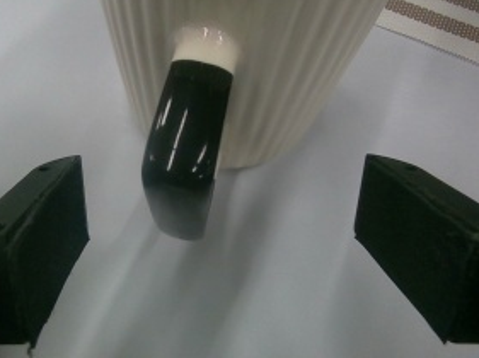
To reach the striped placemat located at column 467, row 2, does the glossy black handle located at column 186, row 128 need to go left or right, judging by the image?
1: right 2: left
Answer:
1
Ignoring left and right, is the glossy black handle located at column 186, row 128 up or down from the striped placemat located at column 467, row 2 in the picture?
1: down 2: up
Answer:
1
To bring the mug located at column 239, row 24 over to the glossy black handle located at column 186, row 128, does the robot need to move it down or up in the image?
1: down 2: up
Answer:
1
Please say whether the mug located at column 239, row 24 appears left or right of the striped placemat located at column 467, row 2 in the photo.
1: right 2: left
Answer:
2
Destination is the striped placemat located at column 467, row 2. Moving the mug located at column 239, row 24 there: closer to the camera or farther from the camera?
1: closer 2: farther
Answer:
2
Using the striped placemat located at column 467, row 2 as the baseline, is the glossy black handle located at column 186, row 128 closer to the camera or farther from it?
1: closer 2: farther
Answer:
1
